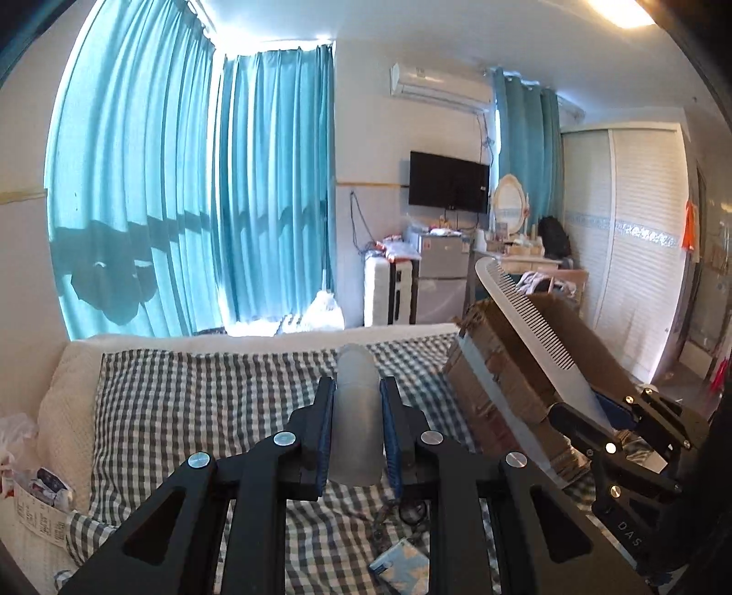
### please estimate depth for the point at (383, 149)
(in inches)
74.5

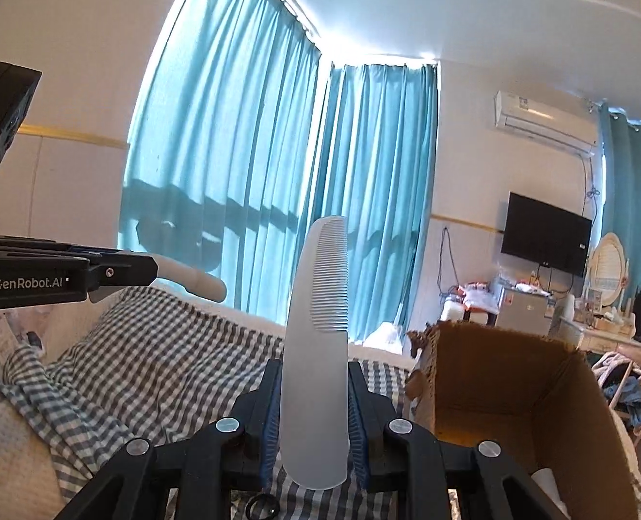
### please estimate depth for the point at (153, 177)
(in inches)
38.8

